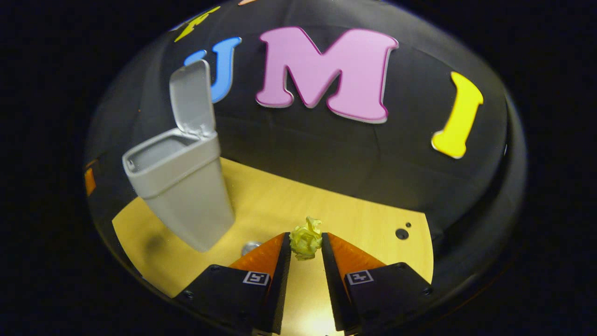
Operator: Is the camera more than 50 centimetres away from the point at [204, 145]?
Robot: nope
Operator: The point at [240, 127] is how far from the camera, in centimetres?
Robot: 46.4 centimetres from the camera.
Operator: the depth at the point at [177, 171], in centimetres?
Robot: I'd estimate 18.7 centimetres.
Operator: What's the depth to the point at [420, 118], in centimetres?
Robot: Roughly 25.9 centimetres.
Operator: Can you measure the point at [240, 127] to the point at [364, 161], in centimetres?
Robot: The distance is about 42.5 centimetres.
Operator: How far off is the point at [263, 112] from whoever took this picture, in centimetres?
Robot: Close to 39.7 centimetres.
